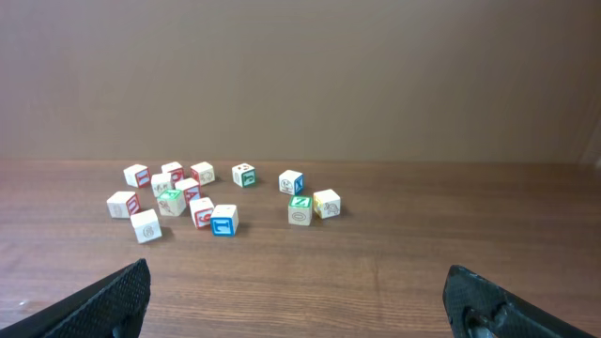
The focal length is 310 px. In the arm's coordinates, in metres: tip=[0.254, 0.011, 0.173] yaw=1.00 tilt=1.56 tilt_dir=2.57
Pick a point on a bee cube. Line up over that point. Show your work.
Bee cube: at (326, 198)
Spot straight below the gripper: below the picture
Gap right in the picture ≈ 0.039 m
Gap up in the picture ≈ 0.316 m
Picture right, in the arm's axes = (cos(yaw), sin(yaw)) = (cos(1.00), sin(1.00)) = (0.540, 0.841)
Picture up, in the arm's axes = (-sin(yaw), cos(yaw)) = (-0.841, 0.540)
Move = gap right × picture right + gap up × picture up = 0.039 × (0.540, 0.841) + 0.316 × (-0.841, 0.540) = (-0.245, 0.203) m
Target = tip + move = (0.254, 0.011) + (-0.245, 0.203) = (0.009, 0.214) m
Length of the move = √((-0.245)² + 0.203²) = 0.318 m
Lined up to begin with (within 0.02 m)? 0.318 ≥ 0.02, so no
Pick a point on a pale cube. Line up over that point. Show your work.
Pale cube: at (145, 220)
Spot straight below the gripper: below the picture
Gap right in the picture ≈ -0.205 m
Gap up in the picture ≈ 0.263 m
Picture right, in the arm's axes = (cos(yaw), sin(yaw)) = (cos(1.00), sin(1.00)) = (0.540, 0.841)
Picture up, in the arm's axes = (-sin(yaw), cos(yaw)) = (-0.841, 0.540)
Move = gap right × picture right + gap up × picture up = -0.205 × (0.540, 0.841) + 0.263 × (-0.841, 0.540) = (-0.332, -0.030) m
Target = tip + move = (0.254, 0.011) + (-0.332, -0.030) = (-0.078, -0.019) m
Length of the move = √((-0.332)² + (-0.030)²) = 0.333 m
Lined up to begin with (within 0.02 m)? 0.333 ≥ 0.02, so no
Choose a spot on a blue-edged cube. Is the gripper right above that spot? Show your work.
Blue-edged cube: at (223, 216)
Spot straight below the gripper: below the picture
Gap right in the picture ≈ -0.102 m
Gap up in the picture ≈ 0.271 m
Picture right, in the arm's axes = (cos(yaw), sin(yaw)) = (cos(1.00), sin(1.00)) = (0.540, 0.841)
Picture up, in the arm's axes = (-sin(yaw), cos(yaw)) = (-0.841, 0.540)
Move = gap right × picture right + gap up × picture up = -0.102 × (0.540, 0.841) + 0.271 × (-0.841, 0.540) = (-0.283, 0.061) m
Target = tip + move = (0.254, 0.011) + (-0.283, 0.061) = (-0.029, 0.072) m
Length of the move = √((-0.283)² + 0.061²) = 0.289 m
Lined up (within 0.02 m)? 0.289 ≥ 0.02, so no
